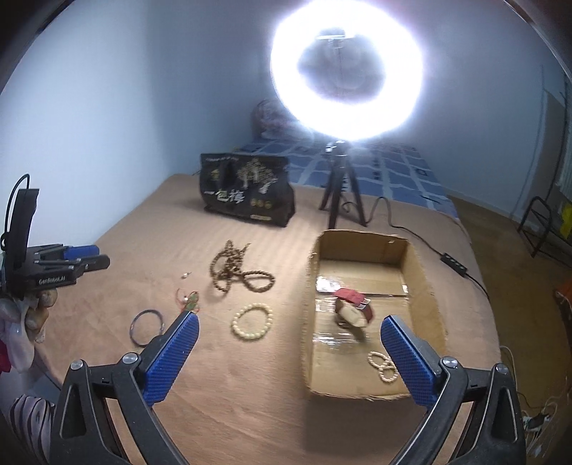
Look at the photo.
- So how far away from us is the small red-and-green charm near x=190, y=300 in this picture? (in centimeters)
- The depth is 33.4 cm.
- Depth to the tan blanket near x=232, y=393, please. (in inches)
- About 8.9 in.
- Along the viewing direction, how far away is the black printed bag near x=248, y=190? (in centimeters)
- About 47.7 cm from the camera.
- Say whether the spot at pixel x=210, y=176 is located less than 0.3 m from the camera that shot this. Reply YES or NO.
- NO.
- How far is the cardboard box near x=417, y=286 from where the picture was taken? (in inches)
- Its depth is about 11.8 in.
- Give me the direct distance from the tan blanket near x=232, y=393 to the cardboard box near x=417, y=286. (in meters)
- Roughly 0.307 m in a straight line.
